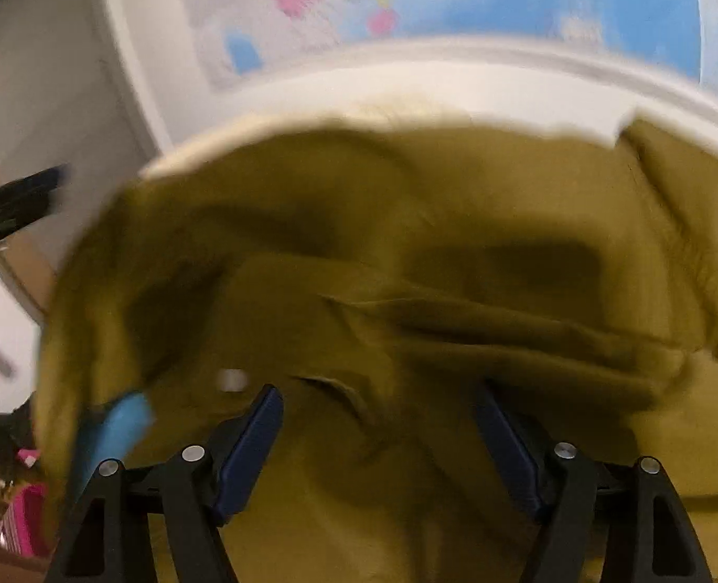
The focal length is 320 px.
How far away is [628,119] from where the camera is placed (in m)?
0.17

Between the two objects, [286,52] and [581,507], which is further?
[286,52]

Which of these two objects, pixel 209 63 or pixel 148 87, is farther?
pixel 148 87

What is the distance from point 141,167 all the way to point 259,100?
0.95 m

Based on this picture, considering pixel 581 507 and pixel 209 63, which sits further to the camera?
pixel 209 63

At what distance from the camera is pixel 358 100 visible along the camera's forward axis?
36.9 cm

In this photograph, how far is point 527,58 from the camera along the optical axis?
0.657 ft

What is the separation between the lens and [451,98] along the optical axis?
280 mm

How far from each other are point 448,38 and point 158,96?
1.16 metres

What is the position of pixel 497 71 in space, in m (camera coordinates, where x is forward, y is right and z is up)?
(0.228, 0.123, 0.205)

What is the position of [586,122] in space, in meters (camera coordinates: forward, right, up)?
(0.199, 0.190, 0.148)

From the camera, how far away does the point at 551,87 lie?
7.98 inches

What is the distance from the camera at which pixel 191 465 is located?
0.06m

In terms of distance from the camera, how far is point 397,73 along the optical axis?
30.5 cm

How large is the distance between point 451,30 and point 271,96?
0.37m

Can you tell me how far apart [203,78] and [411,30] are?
60.5cm

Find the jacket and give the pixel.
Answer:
[428, 280]

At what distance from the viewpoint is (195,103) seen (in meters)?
0.71
